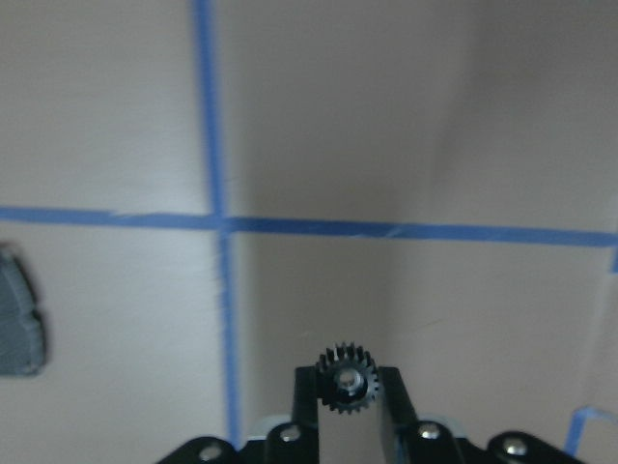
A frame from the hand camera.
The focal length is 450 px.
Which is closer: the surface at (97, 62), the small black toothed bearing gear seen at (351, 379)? the small black toothed bearing gear seen at (351, 379)
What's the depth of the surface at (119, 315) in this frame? around 287 millimetres
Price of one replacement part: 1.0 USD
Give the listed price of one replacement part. One replacement part is listed at 1.0 USD.
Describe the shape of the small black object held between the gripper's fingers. Round with teeth around the edge
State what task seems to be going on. A gripper seems to be holding a small gear above a taped surface, perhaps to move or place it.
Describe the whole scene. A black gripper at the bottom of the view holds a small dark gear above a pale surface. Blue tape lines cross on the surface, dividing it into sections. A dark grey object is partly visible at the left edge.
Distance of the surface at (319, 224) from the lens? around 268 millimetres
